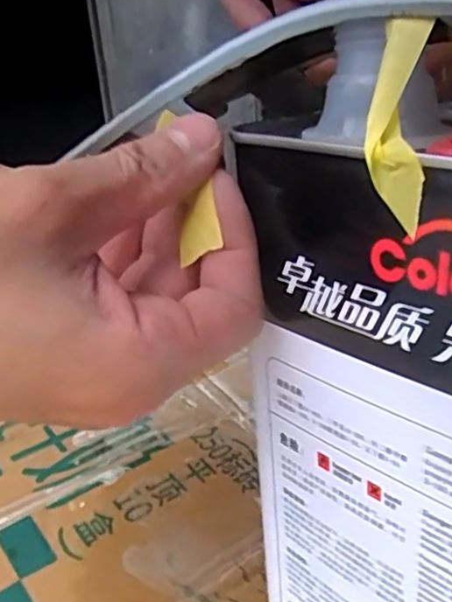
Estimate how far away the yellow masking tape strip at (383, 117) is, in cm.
15.1
